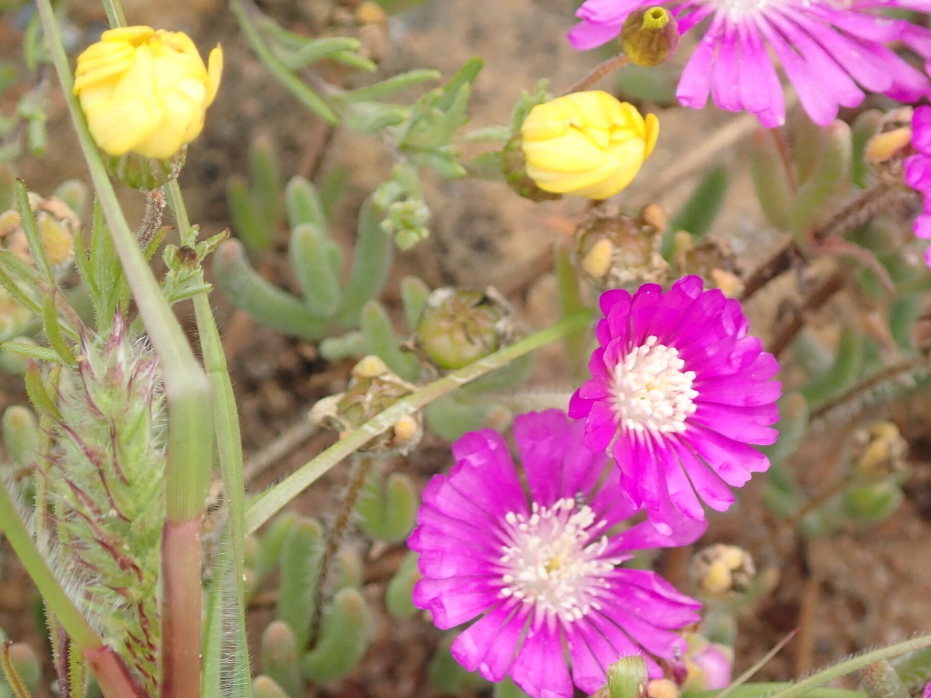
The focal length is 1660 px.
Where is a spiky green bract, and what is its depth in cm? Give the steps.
Pixel: (109, 489)
Edge pixels: (118, 314), (153, 693)
Apparent size = √((153 - 118)² + (693 - 314)²) = 381 px
Physical size ≈ 2.4 cm
Distance = focal length × physical size / apparent size = 1660 × 2.4 / 381 = 10.5 cm
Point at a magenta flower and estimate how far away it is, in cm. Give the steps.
Pixel: (543, 561)
Edge pixels: (455, 444), (651, 677)
Apparent size = √((651 - 455)² + (677 - 444)²) = 304 px
Physical size ≈ 2.4 cm
Distance = focal length × physical size / apparent size = 1660 × 2.4 / 304 = 13.1 cm
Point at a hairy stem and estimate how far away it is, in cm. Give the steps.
Pixel: (398, 413)
Edge pixels: (247, 510), (589, 310)
Apparent size = √((589 - 247)² + (510 - 310)²) = 396 px
Physical size ≈ 2.9 cm
Distance = focal length × physical size / apparent size = 1660 × 2.9 / 396 = 12.2 cm
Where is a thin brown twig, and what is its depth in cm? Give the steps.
Pixel: (339, 532)
Edge pixels: (310, 643), (364, 455)
Apparent size = √((364 - 310)² + (643 - 455)²) = 196 px
Physical size ≈ 1.7 cm
Distance = focal length × physical size / apparent size = 1660 × 1.7 / 196 = 14.4 cm
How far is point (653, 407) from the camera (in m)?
0.129
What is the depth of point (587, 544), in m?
0.139
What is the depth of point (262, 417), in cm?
17.6
